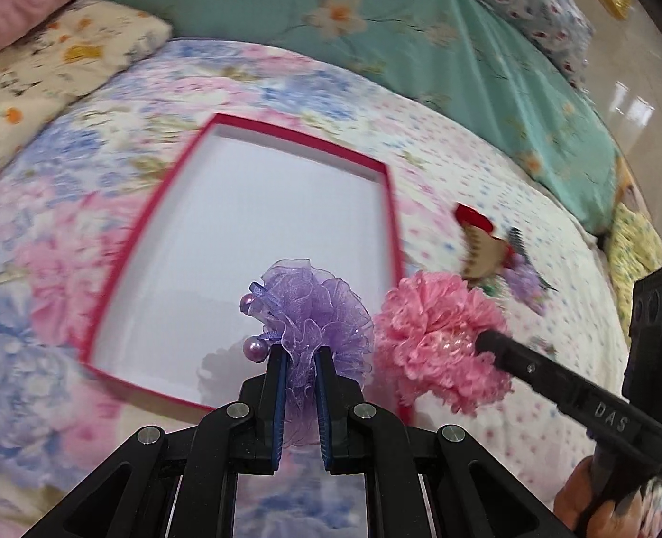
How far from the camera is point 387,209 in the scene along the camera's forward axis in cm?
32.0

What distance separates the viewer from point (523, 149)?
0.564 meters

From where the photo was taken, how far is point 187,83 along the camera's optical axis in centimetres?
34.1

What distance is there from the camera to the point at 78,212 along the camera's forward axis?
17.8cm

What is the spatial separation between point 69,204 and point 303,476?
289 millimetres

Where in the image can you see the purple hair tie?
[313,319]

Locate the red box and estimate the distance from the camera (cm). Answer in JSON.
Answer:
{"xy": [392, 233], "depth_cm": 29.6}

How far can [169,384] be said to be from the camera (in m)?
0.150

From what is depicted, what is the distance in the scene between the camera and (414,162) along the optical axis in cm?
43.3

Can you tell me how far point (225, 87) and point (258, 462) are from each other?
1.509ft

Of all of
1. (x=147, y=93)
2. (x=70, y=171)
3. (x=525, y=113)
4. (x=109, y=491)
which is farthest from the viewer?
(x=525, y=113)

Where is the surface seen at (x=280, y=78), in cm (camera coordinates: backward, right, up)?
(-40.8, -7.4, 31.7)

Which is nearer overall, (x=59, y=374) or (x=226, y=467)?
(x=226, y=467)

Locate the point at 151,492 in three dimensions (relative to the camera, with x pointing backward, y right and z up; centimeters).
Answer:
(-4.1, -3.8, -5.0)

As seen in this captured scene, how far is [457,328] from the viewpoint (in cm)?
15.5

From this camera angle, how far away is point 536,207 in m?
0.571

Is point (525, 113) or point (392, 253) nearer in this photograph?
point (392, 253)

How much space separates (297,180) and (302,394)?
237mm

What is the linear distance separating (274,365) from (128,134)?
31.4cm
